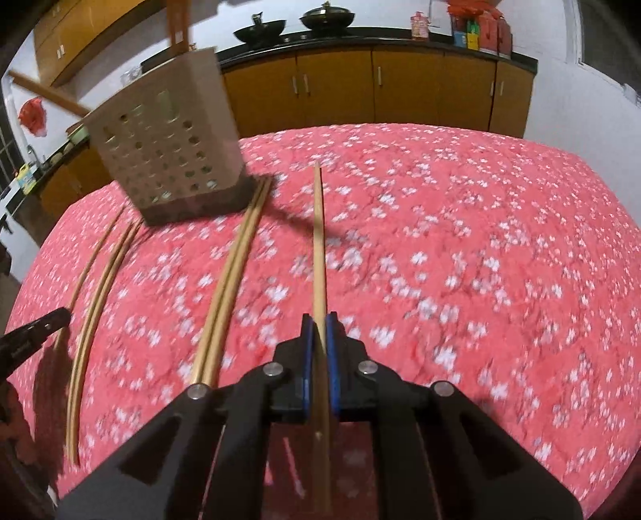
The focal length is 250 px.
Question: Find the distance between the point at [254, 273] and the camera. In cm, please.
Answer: It's roughly 16.0 cm from the lens.

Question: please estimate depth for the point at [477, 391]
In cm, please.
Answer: It's roughly 9.3 cm from the lens.

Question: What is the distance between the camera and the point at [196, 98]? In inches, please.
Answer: Depth: 4.9 in.

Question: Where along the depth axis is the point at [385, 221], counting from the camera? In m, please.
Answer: Depth: 0.177 m.

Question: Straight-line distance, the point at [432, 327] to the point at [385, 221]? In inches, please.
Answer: Just about 3.4 in.

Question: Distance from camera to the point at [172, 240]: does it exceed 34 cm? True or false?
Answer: False.

